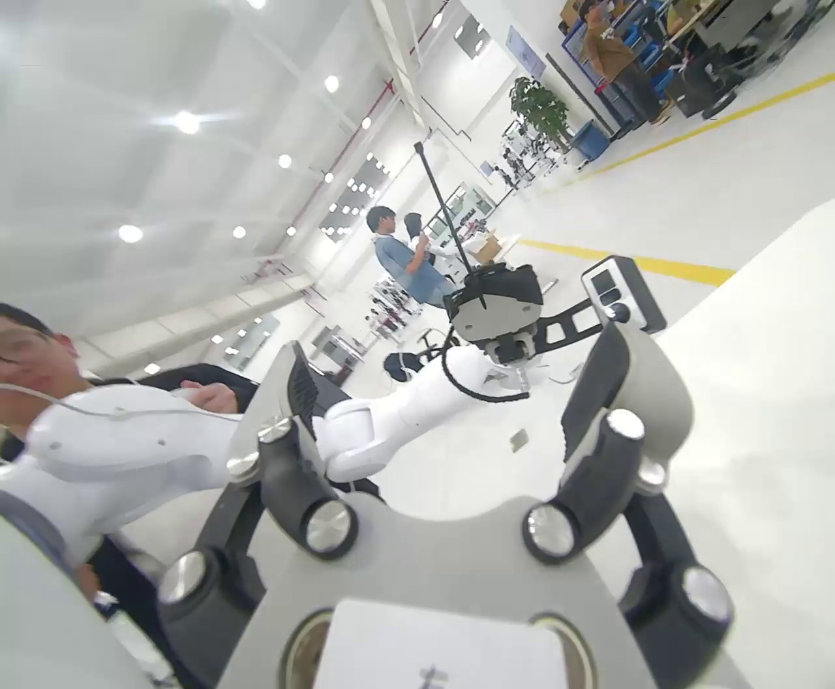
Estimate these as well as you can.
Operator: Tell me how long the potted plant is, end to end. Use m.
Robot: 1.11 metres
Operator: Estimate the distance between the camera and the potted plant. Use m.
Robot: 4.59 metres
